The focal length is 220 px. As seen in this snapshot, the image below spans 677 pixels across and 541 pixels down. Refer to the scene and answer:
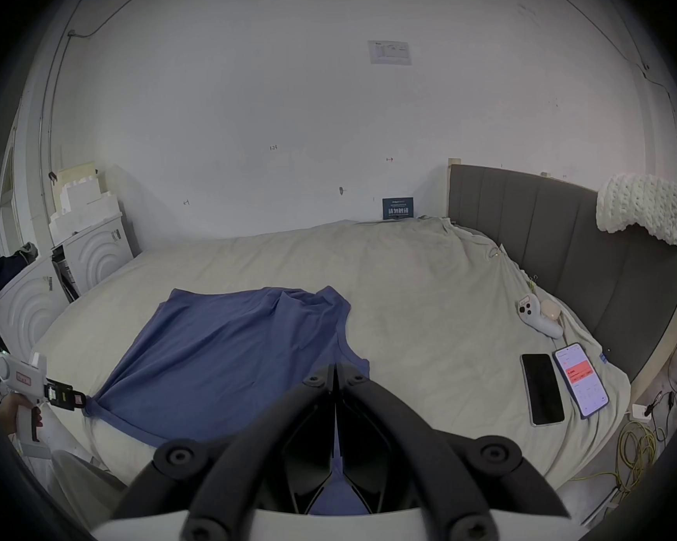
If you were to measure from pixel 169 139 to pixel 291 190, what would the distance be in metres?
0.905

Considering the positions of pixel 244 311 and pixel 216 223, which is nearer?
pixel 244 311

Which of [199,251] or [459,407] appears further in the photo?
[199,251]

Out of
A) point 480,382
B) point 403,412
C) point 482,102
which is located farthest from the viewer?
point 482,102

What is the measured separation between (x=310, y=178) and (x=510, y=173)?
37.27 inches

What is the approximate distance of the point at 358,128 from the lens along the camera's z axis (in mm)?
998

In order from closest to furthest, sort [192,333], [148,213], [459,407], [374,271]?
[459,407] → [192,333] → [374,271] → [148,213]

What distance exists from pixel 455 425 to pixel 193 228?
1.581 metres

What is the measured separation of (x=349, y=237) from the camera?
941 millimetres

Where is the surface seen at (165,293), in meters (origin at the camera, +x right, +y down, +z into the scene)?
(-0.627, 0.085, 0.640)

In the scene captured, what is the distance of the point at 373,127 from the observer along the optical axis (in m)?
0.995

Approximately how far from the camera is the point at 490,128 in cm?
93.4

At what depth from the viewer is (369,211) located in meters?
1.204

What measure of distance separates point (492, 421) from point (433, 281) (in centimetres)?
38.9

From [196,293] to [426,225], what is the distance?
3.223 feet

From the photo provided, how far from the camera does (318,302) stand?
504 millimetres

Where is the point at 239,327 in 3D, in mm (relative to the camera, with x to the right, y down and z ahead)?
(-227, 131, 466)

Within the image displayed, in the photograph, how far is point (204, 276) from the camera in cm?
73.8

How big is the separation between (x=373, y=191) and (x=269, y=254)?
66.4cm

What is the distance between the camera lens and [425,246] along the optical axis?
75.9 centimetres

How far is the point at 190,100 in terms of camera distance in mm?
859

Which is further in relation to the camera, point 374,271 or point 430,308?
point 374,271

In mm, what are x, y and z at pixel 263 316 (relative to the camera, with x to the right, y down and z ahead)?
(-176, 108, 497)
